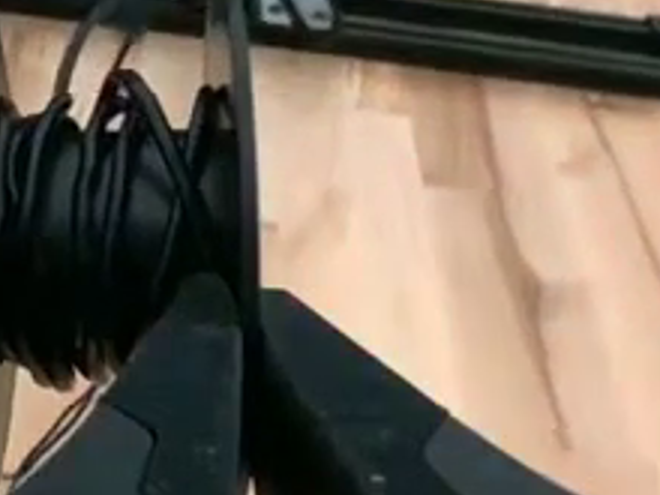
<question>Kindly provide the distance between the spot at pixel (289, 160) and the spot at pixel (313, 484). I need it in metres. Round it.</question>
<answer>That's roughly 0.51 metres.</answer>
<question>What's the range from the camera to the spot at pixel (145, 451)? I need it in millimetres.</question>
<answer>About 67 millimetres from the camera.</answer>
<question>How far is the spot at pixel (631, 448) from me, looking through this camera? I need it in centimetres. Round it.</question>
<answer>I'd estimate 49 centimetres.</answer>
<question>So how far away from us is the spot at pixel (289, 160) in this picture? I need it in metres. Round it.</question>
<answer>The spot at pixel (289, 160) sits about 0.58 metres away.</answer>
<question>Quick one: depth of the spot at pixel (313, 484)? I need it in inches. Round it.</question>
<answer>Roughly 3 inches.</answer>
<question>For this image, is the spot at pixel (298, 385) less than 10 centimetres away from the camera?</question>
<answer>yep</answer>
